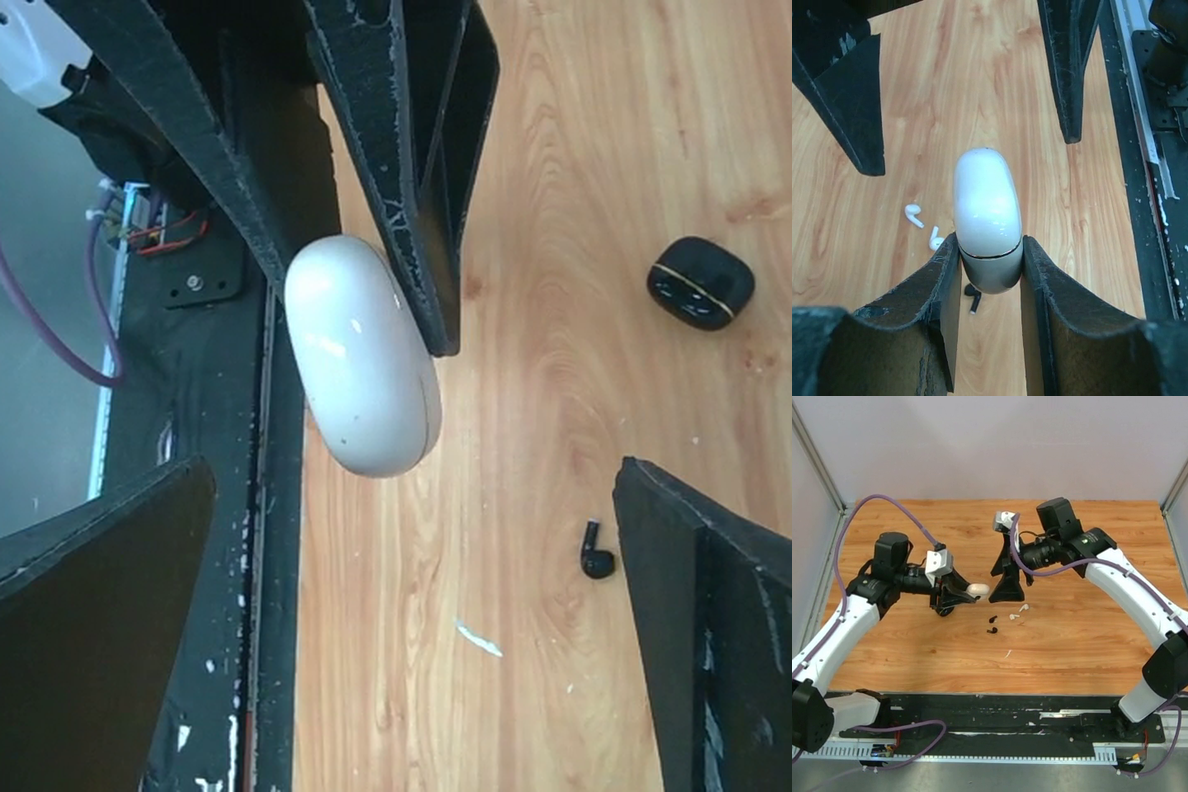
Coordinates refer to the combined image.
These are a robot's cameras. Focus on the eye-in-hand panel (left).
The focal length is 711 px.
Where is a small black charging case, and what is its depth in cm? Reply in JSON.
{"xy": [699, 281], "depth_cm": 38.1}
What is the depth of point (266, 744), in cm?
41.5
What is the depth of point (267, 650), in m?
0.431
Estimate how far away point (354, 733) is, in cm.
39.9
